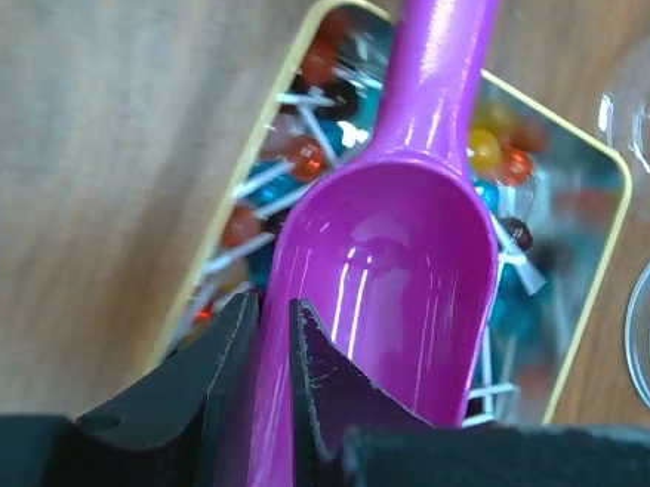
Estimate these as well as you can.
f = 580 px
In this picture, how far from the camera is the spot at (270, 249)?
Around 184 mm

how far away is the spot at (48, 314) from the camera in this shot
Around 179 mm

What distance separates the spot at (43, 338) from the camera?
Around 179 mm

